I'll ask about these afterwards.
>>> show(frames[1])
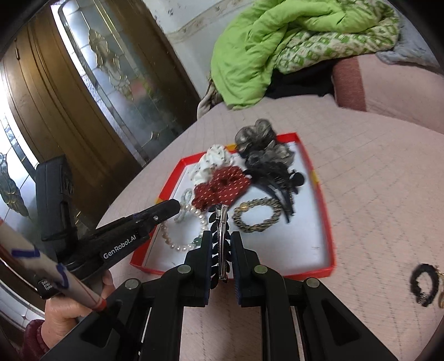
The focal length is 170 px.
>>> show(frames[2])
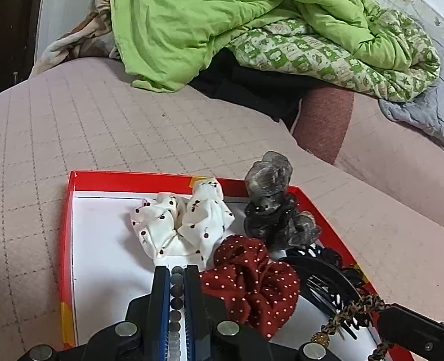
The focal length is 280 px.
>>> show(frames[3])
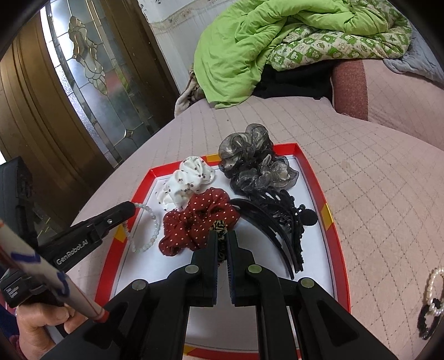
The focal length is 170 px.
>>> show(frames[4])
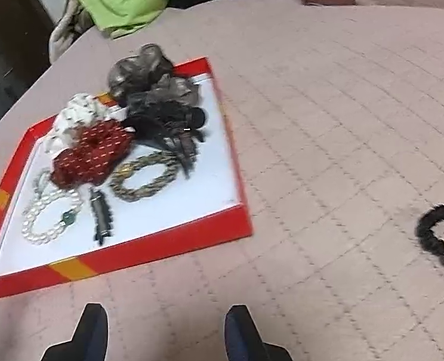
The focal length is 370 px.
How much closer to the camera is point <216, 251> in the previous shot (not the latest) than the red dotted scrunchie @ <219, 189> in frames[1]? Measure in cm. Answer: 15.8
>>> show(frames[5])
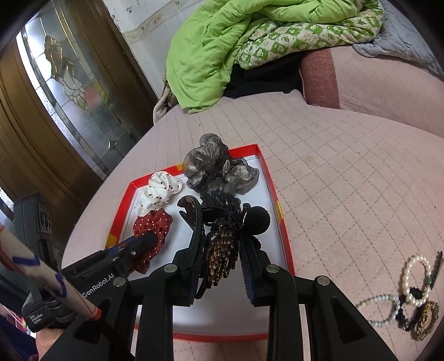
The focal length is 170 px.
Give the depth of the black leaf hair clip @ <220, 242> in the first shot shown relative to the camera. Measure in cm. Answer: 11.6
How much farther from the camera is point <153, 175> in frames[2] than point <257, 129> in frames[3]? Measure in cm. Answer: 3.3
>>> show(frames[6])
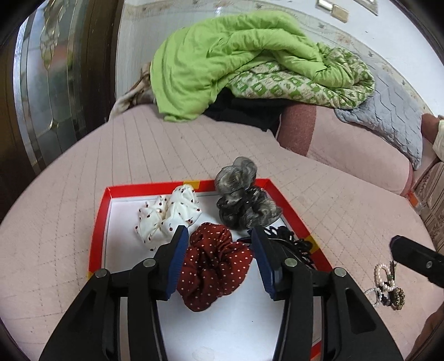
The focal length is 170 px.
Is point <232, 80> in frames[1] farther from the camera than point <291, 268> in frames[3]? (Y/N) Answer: Y
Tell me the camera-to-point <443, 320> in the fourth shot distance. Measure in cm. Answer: 17.7
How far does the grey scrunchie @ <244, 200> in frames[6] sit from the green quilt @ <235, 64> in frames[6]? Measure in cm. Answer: 46.6
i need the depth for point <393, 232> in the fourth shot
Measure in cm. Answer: 23.2
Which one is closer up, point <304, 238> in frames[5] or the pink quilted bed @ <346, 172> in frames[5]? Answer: point <304, 238> in frames[5]
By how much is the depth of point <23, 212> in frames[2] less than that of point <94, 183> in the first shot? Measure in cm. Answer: 51.7
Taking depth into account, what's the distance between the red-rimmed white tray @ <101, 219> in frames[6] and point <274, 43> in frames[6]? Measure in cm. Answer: 62.8
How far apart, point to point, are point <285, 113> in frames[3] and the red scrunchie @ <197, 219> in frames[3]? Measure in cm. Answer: 34.3
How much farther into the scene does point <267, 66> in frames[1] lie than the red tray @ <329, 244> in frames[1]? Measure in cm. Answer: 33.7
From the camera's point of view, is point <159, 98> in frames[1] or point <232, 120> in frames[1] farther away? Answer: point <159, 98> in frames[1]
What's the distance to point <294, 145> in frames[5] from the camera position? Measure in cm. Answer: 28.5
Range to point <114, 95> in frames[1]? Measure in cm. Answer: 67.2
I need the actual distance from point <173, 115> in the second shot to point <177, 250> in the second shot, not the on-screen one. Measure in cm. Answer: 30.1
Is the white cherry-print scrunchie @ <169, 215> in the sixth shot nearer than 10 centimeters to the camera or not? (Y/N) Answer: N
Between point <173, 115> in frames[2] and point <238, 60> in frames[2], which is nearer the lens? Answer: point <173, 115> in frames[2]
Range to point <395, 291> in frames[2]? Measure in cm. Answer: 30.4
